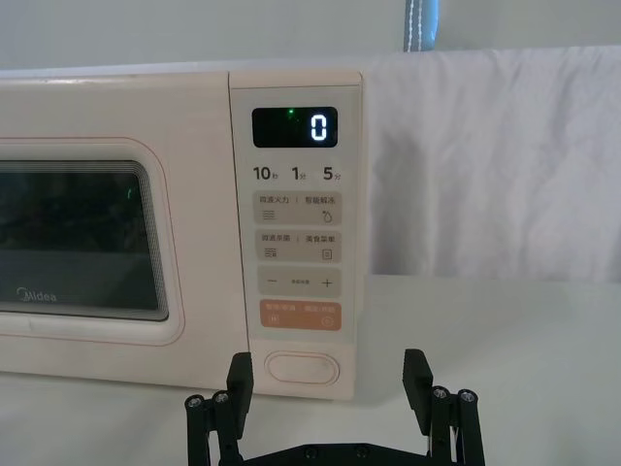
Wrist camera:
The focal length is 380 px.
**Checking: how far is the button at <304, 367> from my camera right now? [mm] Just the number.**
295

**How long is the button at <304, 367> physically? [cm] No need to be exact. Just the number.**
6

